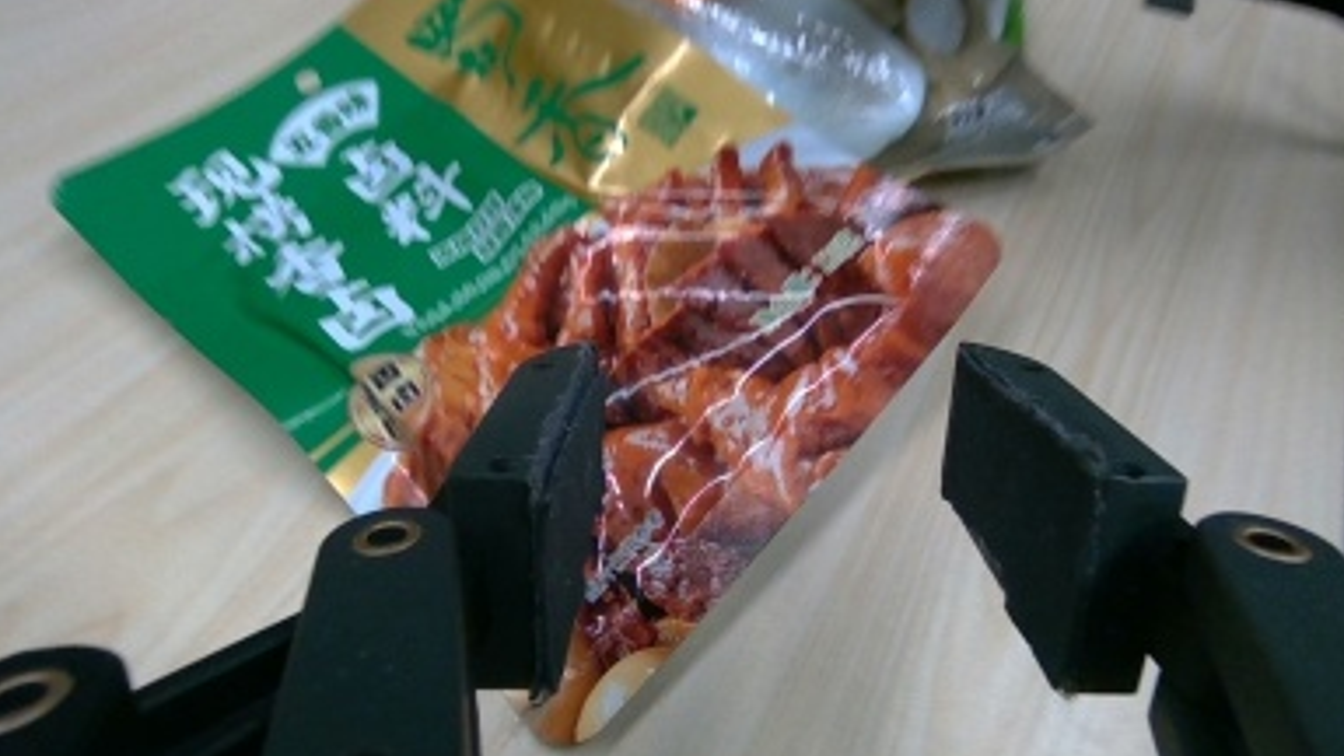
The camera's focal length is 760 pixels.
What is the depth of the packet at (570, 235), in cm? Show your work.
Real span ~ 15.4 cm
Endpoints: (320, 464), (739, 82)
Apparent span = sqrt((739 - 320)**2 + (464 - 82)**2) = 567 px
Distance = focal length * real span / apparent span = 760 * 15.4 / 567 = 20.6 cm
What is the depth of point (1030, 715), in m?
0.159
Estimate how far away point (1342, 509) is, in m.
0.190
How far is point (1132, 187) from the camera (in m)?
0.266
